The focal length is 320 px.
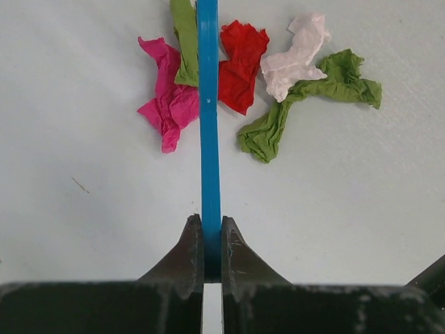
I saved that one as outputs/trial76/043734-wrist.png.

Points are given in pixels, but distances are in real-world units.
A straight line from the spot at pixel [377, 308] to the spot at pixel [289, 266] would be 32cm long.
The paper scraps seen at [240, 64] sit 30cm from the camera.
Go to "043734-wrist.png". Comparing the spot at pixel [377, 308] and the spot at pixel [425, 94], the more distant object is the spot at pixel [425, 94].
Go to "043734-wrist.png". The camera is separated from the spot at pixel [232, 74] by 31cm.
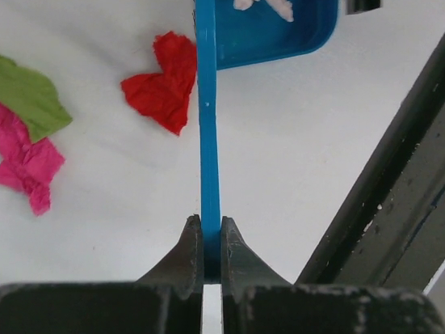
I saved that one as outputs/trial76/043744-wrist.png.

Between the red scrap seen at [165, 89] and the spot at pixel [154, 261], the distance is 17cm.
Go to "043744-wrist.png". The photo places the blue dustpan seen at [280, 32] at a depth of 29cm.
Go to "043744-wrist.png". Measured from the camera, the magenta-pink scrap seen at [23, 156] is 27cm away.
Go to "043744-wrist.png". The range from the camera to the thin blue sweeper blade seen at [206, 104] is 13cm.
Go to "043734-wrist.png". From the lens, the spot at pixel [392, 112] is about 30cm away.
